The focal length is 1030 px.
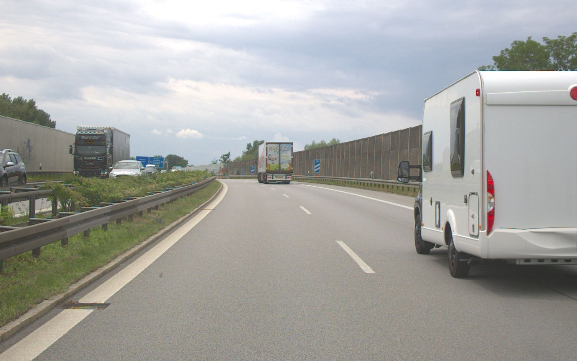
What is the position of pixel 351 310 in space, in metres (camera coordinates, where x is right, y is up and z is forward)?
(0.68, -1.39, 10.85)

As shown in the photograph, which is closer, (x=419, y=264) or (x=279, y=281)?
(x=279, y=281)

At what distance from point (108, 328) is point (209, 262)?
647 centimetres

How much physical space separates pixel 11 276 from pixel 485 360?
5930 millimetres

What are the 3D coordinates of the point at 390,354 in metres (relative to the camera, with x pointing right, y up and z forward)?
(0.83, -1.41, 8.25)

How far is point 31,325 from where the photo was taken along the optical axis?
9.45 meters

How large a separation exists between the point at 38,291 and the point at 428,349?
4520mm

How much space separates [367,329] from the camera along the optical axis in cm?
950

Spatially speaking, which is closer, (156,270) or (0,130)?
(156,270)

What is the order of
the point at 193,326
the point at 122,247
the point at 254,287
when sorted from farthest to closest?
the point at 122,247
the point at 254,287
the point at 193,326

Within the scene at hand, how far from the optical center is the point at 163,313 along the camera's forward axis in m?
10.5

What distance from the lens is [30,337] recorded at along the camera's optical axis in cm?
900

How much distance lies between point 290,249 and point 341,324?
8.51 m

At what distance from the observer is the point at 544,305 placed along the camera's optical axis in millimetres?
11254

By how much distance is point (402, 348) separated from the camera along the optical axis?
8556mm

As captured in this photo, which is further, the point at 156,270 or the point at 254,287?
the point at 156,270

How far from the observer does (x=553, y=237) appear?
35.4 ft

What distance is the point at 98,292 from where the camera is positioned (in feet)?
39.3

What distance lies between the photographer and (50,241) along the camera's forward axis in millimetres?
12576

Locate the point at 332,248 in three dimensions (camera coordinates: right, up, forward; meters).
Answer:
(0.84, -1.29, 18.71)

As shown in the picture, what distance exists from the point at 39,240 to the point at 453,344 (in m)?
5.56

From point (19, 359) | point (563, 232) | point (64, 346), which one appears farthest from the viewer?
point (563, 232)

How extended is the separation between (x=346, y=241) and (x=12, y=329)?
11.8 meters
